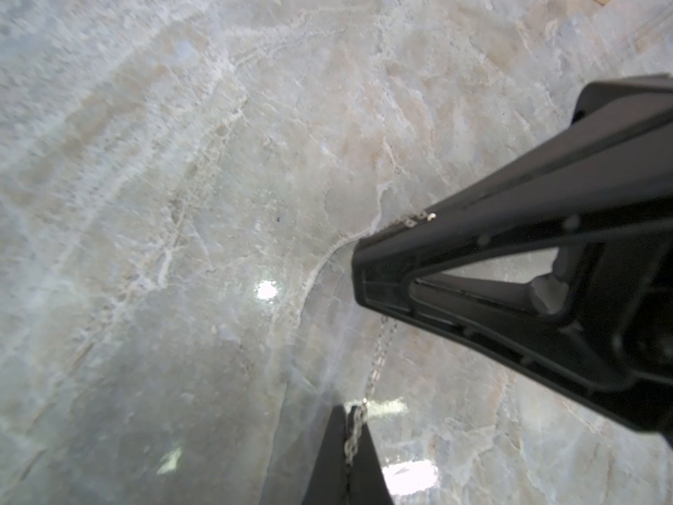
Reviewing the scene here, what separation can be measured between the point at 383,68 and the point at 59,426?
0.179 metres

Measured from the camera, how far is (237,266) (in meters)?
0.100

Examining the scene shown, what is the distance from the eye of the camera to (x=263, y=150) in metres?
0.114

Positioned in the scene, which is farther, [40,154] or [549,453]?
[549,453]

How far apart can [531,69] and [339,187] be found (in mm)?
185

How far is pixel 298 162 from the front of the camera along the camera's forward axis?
0.385ft

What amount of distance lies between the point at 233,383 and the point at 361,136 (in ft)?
0.354

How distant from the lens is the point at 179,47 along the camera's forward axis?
0.371 ft

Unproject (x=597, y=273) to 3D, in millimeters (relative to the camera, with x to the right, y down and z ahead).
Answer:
(63, 5, 65)

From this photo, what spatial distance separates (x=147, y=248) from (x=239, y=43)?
89 millimetres

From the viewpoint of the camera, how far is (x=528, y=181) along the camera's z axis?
0.061 metres

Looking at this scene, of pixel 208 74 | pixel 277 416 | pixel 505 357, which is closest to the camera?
pixel 505 357

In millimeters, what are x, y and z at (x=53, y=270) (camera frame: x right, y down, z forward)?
(-80, 5, 83)

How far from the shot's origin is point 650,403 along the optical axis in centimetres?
6.1

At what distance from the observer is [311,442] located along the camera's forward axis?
0.093m

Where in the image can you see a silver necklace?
(376,362)

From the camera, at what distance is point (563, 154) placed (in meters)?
0.060

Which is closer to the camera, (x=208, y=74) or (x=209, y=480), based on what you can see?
(x=209, y=480)
